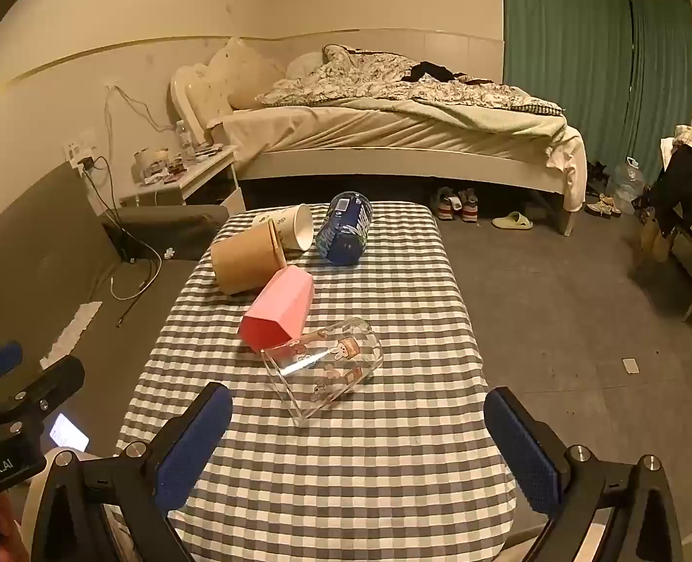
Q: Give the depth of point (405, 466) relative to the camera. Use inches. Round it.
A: 8
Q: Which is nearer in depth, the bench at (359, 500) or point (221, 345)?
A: bench at (359, 500)
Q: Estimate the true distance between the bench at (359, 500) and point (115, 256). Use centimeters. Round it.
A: 111
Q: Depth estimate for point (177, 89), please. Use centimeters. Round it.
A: 111
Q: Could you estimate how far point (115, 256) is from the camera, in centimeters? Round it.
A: 86
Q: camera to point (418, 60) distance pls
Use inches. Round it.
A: 82
